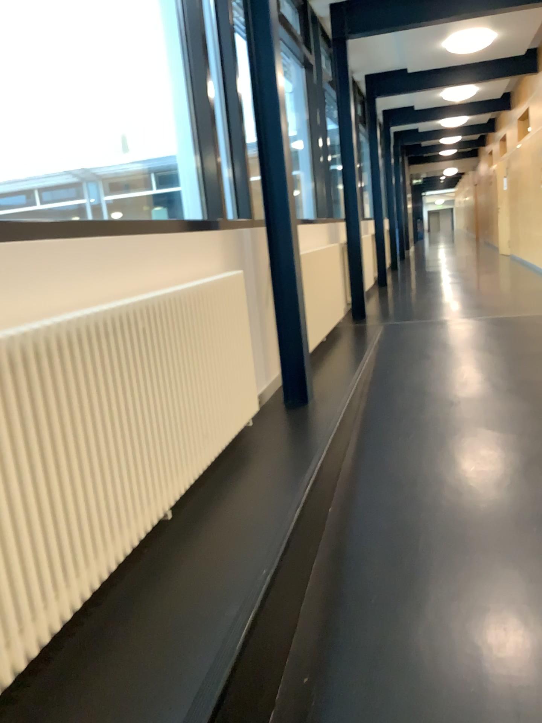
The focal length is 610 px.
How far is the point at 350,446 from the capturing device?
3309 millimetres

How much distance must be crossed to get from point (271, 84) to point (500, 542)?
2.54m

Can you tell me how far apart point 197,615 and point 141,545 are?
51cm

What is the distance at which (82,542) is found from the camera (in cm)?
162

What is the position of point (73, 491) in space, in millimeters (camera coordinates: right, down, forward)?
(-514, 361, 1585)

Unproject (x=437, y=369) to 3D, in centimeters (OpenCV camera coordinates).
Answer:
(125, 12, 451)

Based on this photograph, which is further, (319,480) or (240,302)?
(240,302)

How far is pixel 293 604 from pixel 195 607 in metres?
0.38

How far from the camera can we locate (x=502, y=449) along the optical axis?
3201mm

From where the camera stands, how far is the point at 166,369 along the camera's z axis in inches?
85.8

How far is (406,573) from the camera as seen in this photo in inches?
91.0

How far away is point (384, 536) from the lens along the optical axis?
8.42ft

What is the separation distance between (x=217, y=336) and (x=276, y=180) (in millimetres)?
1183

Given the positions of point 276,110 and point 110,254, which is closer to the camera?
point 110,254

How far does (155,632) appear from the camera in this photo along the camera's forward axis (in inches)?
62.9

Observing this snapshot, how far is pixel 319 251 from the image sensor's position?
4969 millimetres

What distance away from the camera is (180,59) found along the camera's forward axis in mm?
3074

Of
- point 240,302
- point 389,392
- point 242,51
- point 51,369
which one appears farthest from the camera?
point 389,392

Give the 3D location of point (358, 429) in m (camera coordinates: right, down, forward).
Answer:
(0.53, 0.45, 3.61)

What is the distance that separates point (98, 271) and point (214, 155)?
171 cm

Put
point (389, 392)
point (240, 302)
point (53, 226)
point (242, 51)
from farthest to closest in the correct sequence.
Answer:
1. point (389, 392)
2. point (242, 51)
3. point (240, 302)
4. point (53, 226)

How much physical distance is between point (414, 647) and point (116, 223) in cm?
173

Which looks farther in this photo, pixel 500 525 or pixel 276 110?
pixel 276 110
